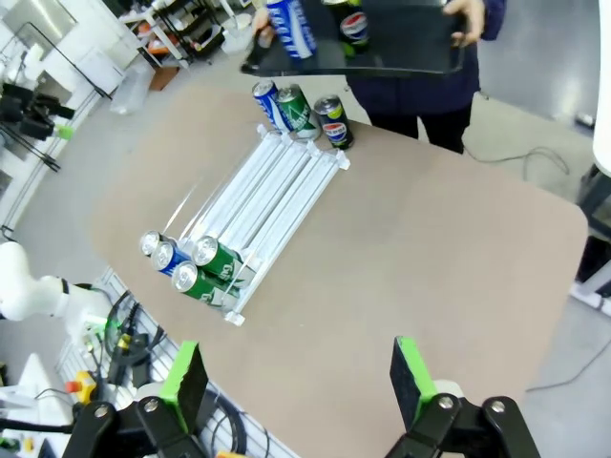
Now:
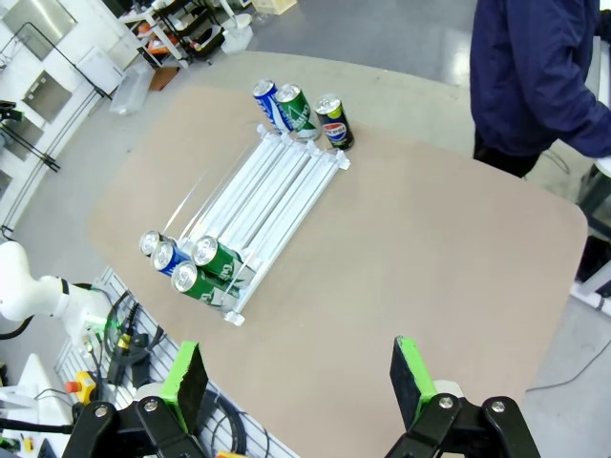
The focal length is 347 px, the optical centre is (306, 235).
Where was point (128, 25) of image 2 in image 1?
[128, 25]
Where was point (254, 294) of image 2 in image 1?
[254, 294]
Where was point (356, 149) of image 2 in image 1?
[356, 149]
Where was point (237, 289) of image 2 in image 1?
[237, 289]
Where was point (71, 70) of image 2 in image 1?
[71, 70]
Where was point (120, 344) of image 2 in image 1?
[121, 344]
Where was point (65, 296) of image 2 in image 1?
[65, 296]
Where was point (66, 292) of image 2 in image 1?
[66, 292]
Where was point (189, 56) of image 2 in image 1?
[189, 56]
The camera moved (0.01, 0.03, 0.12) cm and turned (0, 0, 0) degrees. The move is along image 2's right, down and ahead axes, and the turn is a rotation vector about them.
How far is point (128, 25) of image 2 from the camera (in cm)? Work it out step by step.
Match in image 1: (128, 25)
Lens distortion: too large to triangulate
Depth by eye ≈ 295.5 cm
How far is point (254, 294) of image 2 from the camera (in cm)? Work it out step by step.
Match in image 1: (254, 294)
Lens distortion: small
With the camera's turn undone = (254, 294) rotated by (0, 0, 0) degrees = (254, 294)
Disparity in x = 254 - 254 = 0 px, too small to triangulate
Depth by eye ≈ 62.8 cm
